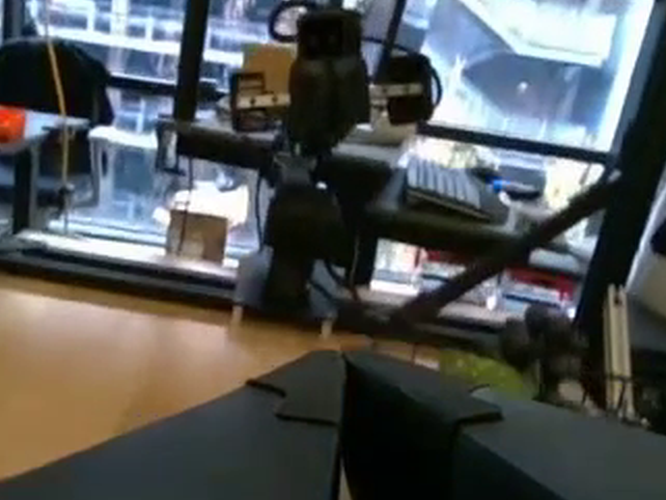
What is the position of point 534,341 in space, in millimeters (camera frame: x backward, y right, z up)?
(-454, 132, -61)

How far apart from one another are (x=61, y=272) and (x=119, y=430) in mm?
306

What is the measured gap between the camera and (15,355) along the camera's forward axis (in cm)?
61.3

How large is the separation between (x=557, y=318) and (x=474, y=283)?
328mm

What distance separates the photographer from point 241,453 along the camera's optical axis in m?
0.060

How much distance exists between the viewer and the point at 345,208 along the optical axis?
45.59 inches

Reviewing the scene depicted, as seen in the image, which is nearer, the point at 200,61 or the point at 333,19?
the point at 333,19

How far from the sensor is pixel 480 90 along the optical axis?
9.792 feet

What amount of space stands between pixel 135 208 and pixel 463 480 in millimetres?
2904

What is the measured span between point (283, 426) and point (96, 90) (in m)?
2.602

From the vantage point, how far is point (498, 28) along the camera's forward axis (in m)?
2.921

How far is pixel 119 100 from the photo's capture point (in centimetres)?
272.3

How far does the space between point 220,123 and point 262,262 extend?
415mm

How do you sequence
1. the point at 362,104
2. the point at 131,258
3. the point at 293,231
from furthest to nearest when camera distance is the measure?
the point at 131,258 > the point at 293,231 > the point at 362,104

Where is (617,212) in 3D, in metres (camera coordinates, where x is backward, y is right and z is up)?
(-0.807, 0.327, 0.043)

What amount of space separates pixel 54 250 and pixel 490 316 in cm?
56.1

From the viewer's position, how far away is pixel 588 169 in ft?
10.153

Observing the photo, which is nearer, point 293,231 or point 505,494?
point 505,494

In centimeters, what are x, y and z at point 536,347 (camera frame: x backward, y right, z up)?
(-44.8, 13.1, -6.4)

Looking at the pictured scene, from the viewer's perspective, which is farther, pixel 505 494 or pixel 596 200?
pixel 596 200

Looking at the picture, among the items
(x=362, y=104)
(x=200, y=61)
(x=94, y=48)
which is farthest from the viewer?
(x=94, y=48)

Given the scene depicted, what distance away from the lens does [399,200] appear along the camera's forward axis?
3.878 feet

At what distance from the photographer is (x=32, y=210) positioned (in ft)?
6.471
